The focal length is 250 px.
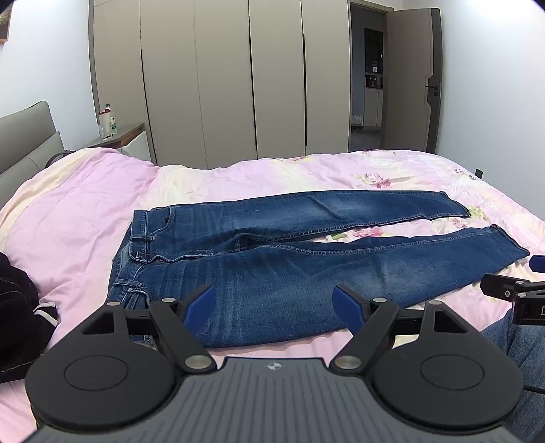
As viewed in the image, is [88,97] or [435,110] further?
[435,110]

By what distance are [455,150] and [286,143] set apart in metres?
1.754

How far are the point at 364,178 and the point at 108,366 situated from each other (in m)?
0.910

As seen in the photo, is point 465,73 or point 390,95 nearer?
point 465,73

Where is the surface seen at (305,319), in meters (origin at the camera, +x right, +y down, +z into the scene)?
(0.050, 0.145, 0.392)

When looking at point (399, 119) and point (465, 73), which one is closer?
point (465, 73)

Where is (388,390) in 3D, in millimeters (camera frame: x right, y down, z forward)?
(27, 38, 48)

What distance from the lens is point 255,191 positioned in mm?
793

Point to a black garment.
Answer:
(17, 314)

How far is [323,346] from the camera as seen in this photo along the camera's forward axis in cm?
35.8

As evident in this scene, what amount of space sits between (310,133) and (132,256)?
1824mm

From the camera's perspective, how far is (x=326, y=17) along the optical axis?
1512mm

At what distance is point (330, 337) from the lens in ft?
1.215

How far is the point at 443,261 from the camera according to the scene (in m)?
0.481

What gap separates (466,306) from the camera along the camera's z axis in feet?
1.234

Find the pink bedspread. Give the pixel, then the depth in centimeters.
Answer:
(85,204), 62.9 centimeters

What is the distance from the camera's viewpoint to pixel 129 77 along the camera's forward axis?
149.3 cm

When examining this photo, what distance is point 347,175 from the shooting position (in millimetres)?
872

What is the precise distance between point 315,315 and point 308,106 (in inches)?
73.63
